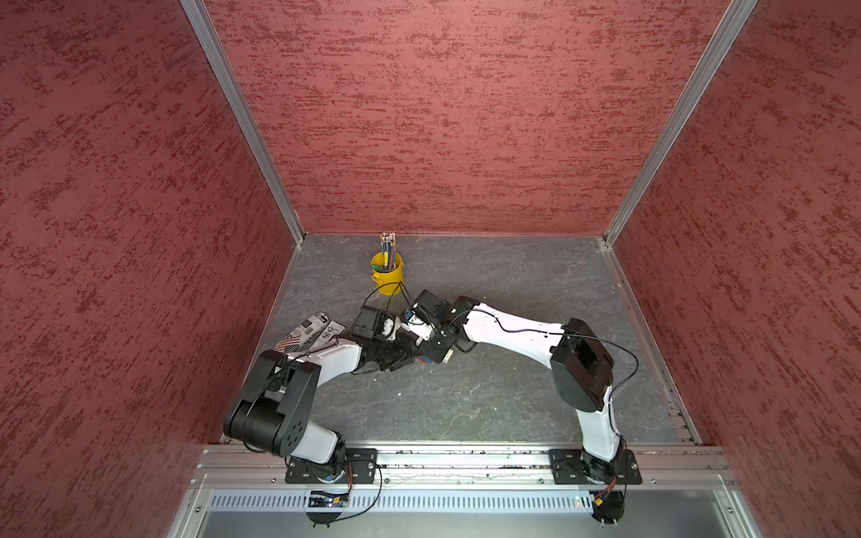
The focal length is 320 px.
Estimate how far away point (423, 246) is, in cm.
120.3
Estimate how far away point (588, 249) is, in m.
1.201
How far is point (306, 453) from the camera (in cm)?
55.8
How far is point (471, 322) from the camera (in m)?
0.608
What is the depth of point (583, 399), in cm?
50.7
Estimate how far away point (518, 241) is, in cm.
123.4
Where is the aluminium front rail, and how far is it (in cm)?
(401, 468), 76.9 cm
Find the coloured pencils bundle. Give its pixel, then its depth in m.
(389, 246), 0.977 m
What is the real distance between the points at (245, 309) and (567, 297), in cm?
98.9
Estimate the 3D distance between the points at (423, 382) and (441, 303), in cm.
30.0
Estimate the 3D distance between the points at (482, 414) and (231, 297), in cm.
72.3
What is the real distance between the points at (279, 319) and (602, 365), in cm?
90.0
